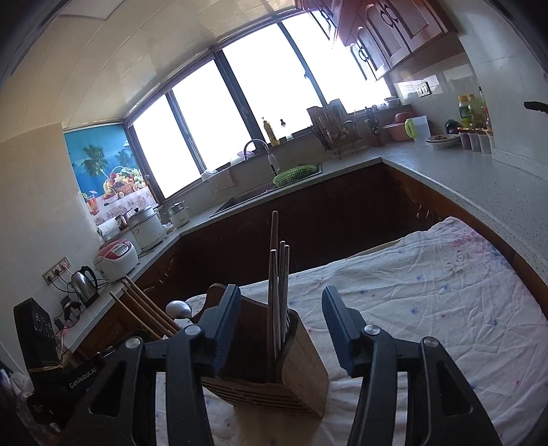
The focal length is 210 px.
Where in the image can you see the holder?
(301, 371)

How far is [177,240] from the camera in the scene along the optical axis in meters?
1.402

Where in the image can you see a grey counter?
[462, 172]

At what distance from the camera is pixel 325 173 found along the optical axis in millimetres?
1129

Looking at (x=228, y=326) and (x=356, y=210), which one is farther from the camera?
(x=356, y=210)

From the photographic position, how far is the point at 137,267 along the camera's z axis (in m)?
1.122

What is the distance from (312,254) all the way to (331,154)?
727 mm

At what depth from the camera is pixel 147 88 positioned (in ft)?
4.953

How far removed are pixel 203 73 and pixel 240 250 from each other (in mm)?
1744

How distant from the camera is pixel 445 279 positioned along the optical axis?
266 mm

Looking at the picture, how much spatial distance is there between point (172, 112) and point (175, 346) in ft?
7.703

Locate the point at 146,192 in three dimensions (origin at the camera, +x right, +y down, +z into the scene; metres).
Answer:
(-1.473, -0.468, 1.983)

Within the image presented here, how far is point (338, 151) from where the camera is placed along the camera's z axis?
4.449ft

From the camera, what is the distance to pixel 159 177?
2.075 metres

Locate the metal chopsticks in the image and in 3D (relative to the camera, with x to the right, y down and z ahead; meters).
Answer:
(283,292), at (0.003, 0.039, 0.142)

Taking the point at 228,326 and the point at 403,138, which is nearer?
the point at 228,326

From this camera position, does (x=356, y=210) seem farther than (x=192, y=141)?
No

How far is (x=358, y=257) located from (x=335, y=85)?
5.482 feet

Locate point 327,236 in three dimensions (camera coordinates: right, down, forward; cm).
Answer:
(30.0, 1.1, 125.5)

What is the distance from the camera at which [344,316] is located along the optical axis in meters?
0.087
